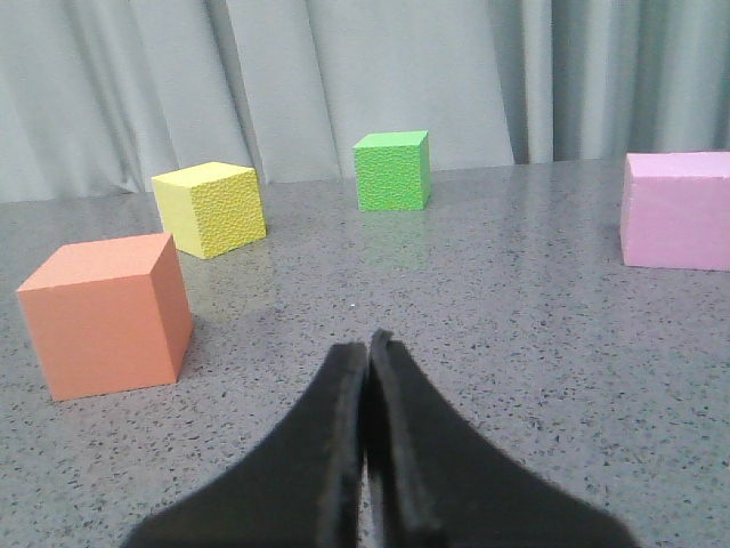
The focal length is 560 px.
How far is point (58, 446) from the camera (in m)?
0.249
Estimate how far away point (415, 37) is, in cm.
59.1
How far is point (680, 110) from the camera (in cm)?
60.8
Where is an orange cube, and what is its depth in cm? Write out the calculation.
Pixel: (105, 305)
Endpoints: (29, 328), (188, 303)
Span in pixels = √((188 − 29)² + (328 − 303)²) = 161 px
True span ≈ 8.0 cm
Depth = focal length × true span ÷ span in pixels = 560 × 8.0 ÷ 161 = 27.8 cm
